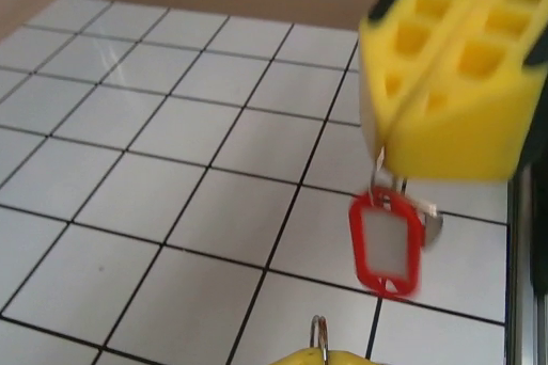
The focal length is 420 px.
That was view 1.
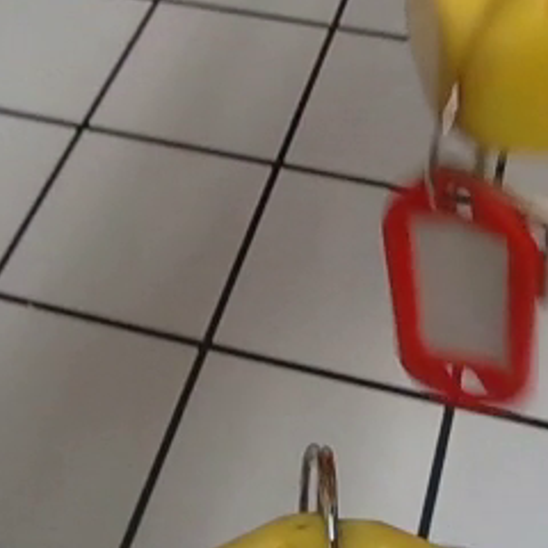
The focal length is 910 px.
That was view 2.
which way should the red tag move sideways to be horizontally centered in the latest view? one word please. Left.
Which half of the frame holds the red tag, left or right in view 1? Right.
